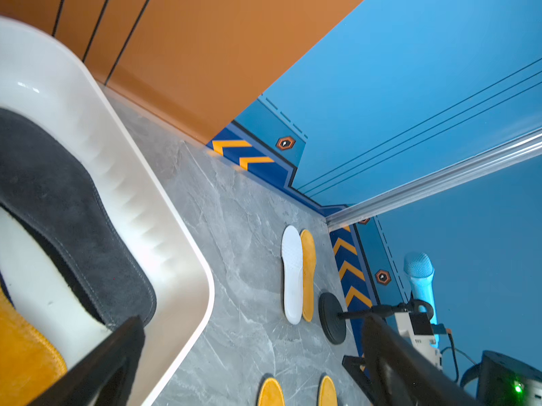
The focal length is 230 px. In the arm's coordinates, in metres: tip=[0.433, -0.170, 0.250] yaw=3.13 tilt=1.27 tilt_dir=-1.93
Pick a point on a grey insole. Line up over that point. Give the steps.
Grey insole: at (53, 210)
Spot straight below the gripper: (79, 359)
Gap right in the picture ≈ -0.075 m
Gap up in the picture ≈ 0.112 m
Picture right, in the arm's axes = (cos(yaw), sin(yaw)) = (cos(3.13), sin(3.13)) = (-1.000, 0.012)
Picture up, in the arm's axes = (-sin(yaw), cos(yaw)) = (-0.012, -1.000)
Move = gap right × picture right + gap up × picture up = -0.075 × (-1.000, 0.012) + 0.112 × (-0.012, -1.000) = (0.074, -0.113) m
New position = tip + move = (0.433, -0.170) + (0.074, -0.113) = (0.507, -0.283) m
Distance to move = √(0.074² + (-0.113)²) = 0.135 m
Lined up before moving (within 0.02 m)? 0.135 ≥ 0.02, so no
